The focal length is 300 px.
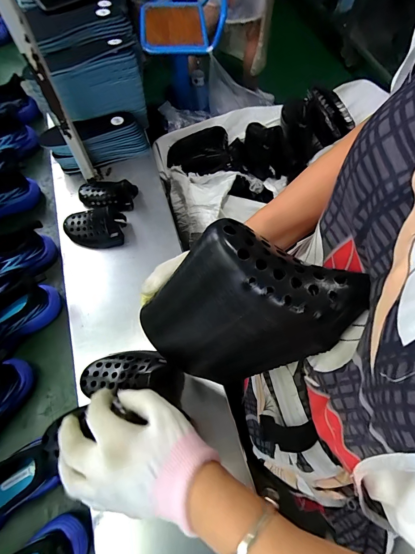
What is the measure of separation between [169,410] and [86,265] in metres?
0.41

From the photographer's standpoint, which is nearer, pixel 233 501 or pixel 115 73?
pixel 233 501

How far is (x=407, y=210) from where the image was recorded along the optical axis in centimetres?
16.7

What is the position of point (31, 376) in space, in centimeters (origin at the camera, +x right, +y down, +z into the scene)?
(-30.4, 17.2, 52.5)

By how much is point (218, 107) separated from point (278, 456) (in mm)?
1349

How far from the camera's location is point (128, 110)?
70.9 centimetres

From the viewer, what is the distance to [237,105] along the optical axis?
134.0cm

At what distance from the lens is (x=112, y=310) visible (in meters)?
0.58

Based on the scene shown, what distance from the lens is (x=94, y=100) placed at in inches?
25.49

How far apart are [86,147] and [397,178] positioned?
65.4 centimetres

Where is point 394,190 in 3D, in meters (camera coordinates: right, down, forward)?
(0.104, -0.048, 0.170)

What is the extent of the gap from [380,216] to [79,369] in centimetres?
51.8

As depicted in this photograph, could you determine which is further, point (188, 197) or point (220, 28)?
point (220, 28)

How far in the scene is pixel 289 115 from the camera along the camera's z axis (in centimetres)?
81.2

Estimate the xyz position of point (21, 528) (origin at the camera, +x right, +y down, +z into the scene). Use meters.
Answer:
(-0.282, 0.381, 0.462)

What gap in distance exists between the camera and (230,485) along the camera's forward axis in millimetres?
234

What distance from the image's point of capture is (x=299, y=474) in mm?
355

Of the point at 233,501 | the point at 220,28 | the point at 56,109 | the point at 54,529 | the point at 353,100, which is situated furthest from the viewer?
the point at 220,28

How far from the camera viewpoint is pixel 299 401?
0.33m

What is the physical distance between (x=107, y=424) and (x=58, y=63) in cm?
63.3

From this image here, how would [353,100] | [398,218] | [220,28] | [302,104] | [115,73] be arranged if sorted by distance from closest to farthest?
1. [398,218]
2. [115,73]
3. [302,104]
4. [353,100]
5. [220,28]

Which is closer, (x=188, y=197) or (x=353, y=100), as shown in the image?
(x=188, y=197)

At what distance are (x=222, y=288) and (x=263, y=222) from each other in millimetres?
153
